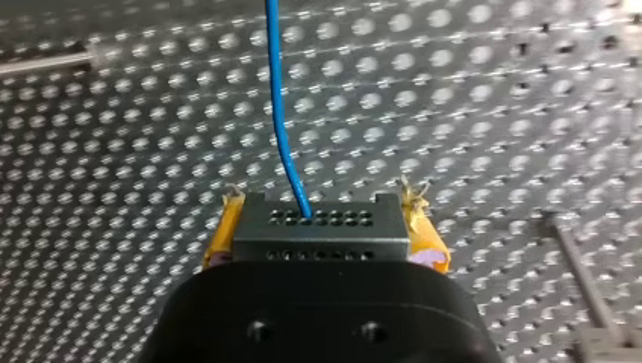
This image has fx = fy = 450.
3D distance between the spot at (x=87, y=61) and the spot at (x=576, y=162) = 303mm
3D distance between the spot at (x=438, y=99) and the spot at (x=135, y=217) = 230mm
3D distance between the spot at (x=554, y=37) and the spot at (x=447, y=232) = 131mm
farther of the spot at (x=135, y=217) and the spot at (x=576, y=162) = the spot at (x=135, y=217)
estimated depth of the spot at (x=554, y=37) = 237mm
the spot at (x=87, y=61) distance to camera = 287mm
